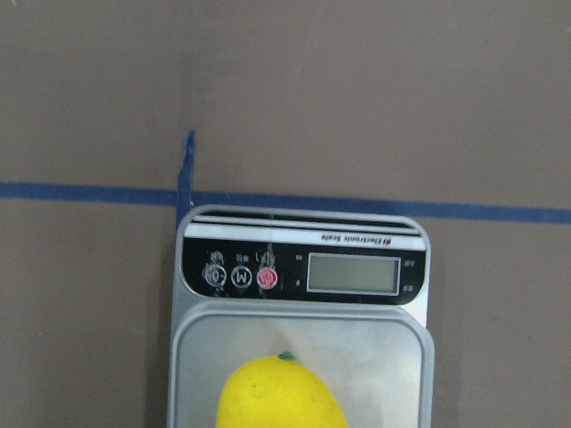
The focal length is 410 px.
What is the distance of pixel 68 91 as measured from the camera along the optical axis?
0.783 ft

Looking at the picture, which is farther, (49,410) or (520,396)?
(520,396)

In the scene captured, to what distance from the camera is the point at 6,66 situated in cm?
23.6

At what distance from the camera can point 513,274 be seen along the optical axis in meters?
0.260

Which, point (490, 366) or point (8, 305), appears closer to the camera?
point (8, 305)

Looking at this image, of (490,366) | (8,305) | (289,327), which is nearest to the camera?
(289,327)

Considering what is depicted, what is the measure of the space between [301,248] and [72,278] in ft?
0.438

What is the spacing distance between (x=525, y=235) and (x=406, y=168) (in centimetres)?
8.8

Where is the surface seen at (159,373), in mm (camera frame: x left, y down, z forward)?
(74, 92, 243)

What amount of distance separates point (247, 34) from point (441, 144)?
13.5cm

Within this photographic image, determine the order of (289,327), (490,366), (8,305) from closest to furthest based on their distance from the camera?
(289,327)
(8,305)
(490,366)

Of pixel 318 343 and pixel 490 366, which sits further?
pixel 490 366

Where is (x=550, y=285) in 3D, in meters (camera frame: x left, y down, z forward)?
(-0.168, 0.044, 0.262)

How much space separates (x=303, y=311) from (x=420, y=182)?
0.108 m

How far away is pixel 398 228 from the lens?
23.3 centimetres

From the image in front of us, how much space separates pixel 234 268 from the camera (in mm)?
225

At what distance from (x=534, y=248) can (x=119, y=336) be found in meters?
0.259

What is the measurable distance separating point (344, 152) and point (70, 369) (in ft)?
0.675

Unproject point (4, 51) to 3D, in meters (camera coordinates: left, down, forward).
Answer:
(0.161, -0.095, 0.235)

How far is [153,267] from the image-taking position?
0.243 m

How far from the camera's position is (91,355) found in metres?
0.241

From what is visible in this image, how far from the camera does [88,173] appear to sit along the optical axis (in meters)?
0.240

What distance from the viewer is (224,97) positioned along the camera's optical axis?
24.5cm
